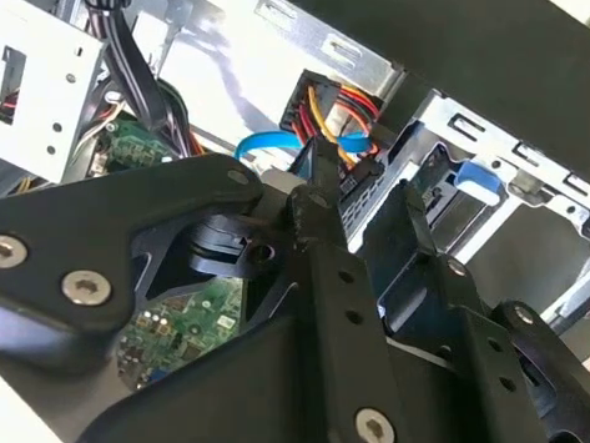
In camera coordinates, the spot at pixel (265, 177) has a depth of 126 mm.
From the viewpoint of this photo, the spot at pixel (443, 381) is 90 mm away.
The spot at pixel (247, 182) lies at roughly 114 mm from the camera.
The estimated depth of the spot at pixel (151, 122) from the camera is 231 mm.
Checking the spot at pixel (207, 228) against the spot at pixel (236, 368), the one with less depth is the spot at pixel (236, 368).
